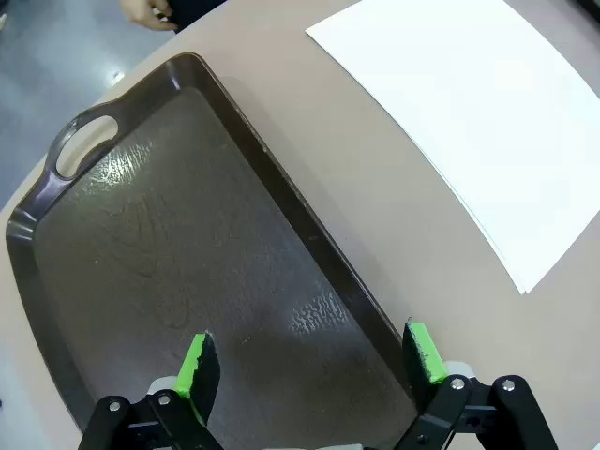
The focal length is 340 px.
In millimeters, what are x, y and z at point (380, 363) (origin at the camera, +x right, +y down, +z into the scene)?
(57, 95, 223)

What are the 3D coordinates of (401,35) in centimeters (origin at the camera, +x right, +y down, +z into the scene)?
(9.4, -17.9, 26.6)

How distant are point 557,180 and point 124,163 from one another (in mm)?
385

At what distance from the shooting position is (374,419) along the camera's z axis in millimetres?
218

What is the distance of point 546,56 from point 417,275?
0.860 ft

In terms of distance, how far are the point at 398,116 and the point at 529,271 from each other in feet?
0.532

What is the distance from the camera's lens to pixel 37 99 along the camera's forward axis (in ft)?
4.873

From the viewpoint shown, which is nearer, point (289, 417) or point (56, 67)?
point (289, 417)

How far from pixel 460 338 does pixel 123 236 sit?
287 mm

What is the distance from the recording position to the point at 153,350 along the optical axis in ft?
0.818

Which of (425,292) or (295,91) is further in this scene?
(295,91)

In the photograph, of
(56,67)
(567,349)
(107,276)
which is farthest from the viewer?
(56,67)

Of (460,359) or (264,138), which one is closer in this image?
(460,359)

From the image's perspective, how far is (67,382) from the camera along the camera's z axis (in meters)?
0.245

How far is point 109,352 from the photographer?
0.255 meters

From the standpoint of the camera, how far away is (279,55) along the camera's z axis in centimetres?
27.9

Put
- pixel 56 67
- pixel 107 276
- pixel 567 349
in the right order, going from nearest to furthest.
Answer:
pixel 567 349, pixel 107 276, pixel 56 67

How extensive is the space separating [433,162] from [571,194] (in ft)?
0.436

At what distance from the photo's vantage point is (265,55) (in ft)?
0.923

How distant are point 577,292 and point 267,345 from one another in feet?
0.849

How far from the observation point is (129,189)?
0.274m

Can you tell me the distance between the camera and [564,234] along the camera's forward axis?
219 mm

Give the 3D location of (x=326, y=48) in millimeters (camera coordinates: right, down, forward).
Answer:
(24, -163, 273)
